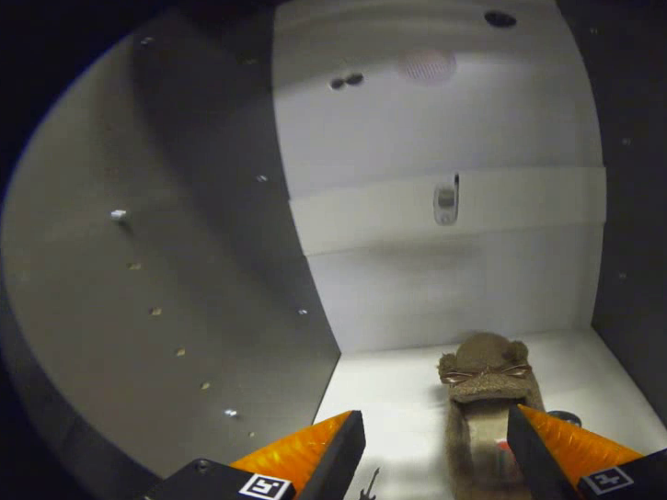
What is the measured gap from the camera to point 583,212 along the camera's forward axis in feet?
0.753

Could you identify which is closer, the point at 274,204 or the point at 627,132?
the point at 627,132

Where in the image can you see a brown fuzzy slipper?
(488, 425)

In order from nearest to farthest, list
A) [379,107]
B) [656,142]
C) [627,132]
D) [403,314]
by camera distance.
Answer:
[656,142] → [627,132] → [379,107] → [403,314]

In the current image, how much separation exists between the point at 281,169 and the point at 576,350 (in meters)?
0.401

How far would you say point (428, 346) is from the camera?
34.4cm

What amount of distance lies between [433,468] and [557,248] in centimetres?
27.9

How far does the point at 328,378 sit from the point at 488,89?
1.330 ft

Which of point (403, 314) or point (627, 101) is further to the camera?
point (403, 314)

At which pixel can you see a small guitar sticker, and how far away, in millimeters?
(365, 496), 163 millimeters

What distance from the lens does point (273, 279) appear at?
0.281 metres

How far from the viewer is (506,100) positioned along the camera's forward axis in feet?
0.746

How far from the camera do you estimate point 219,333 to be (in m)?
0.199

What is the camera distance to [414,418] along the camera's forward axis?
0.237 m

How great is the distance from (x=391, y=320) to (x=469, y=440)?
18.7 cm

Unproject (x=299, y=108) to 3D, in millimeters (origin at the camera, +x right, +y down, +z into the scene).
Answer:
(-50, -174, 296)

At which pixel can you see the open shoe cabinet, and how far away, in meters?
(446, 130), 0.257 meters

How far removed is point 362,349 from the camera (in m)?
0.376

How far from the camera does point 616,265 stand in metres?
0.203

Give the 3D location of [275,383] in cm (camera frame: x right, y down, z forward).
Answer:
(-5.9, 12.8, 23.8)

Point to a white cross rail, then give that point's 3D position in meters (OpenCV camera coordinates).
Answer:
(538, 203), at (0.196, -0.061, 0.246)
